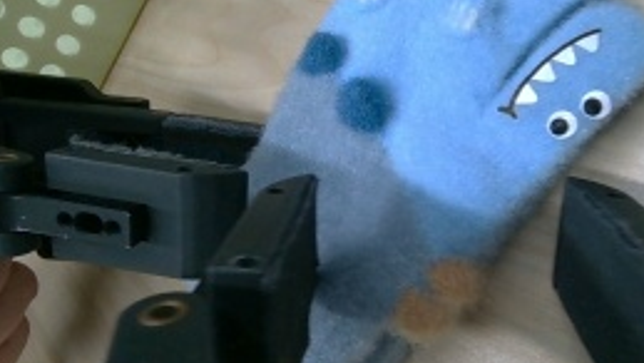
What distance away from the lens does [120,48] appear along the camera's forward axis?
10.53 inches

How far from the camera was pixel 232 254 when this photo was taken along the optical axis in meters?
0.073

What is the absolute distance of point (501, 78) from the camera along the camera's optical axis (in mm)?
111

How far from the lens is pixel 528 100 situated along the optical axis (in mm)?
106

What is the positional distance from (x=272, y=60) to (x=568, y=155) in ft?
0.379

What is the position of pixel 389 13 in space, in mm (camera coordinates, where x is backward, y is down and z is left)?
(-130, -41, -17)

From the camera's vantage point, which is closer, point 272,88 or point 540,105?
point 540,105

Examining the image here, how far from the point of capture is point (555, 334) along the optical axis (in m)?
0.102

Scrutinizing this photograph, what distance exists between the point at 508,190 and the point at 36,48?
21.8 cm

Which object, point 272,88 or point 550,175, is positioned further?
point 272,88

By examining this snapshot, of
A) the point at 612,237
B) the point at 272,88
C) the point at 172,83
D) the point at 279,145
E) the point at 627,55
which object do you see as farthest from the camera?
the point at 172,83

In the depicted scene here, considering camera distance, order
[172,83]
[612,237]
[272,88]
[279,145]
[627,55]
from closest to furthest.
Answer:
[612,237] < [627,55] < [279,145] < [272,88] < [172,83]

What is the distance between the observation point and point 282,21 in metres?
0.194

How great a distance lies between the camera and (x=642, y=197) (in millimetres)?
98

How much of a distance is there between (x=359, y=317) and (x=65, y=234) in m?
0.056

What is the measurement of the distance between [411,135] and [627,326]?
2.44 inches

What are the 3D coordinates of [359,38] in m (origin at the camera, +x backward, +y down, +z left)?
(-0.132, -0.035, -0.009)

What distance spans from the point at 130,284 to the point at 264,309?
152mm

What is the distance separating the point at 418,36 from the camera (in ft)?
0.405

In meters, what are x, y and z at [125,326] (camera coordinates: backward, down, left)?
(-0.065, 0.017, 0.022)

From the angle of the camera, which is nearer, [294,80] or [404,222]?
[404,222]

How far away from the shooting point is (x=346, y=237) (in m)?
0.108

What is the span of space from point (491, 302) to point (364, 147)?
1.74 inches
